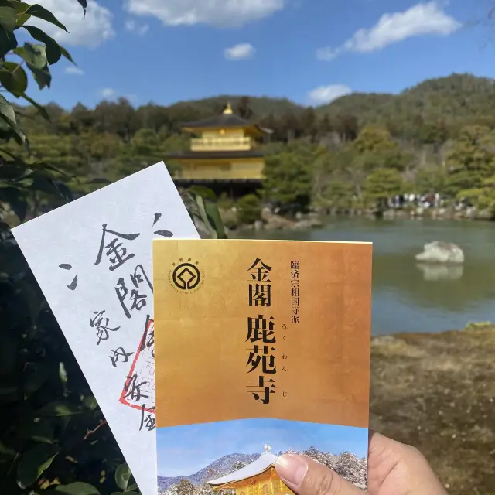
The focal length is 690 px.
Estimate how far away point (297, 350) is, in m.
0.333
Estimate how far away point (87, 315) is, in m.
0.336
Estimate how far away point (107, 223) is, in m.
0.336
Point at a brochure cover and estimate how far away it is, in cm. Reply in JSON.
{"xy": [260, 362], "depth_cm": 33.3}
